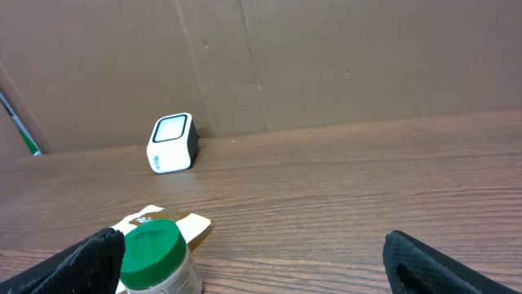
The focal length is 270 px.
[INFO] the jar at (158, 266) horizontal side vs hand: left
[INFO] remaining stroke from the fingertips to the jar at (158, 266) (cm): 9.6
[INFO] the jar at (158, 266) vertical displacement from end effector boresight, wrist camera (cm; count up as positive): -12.3
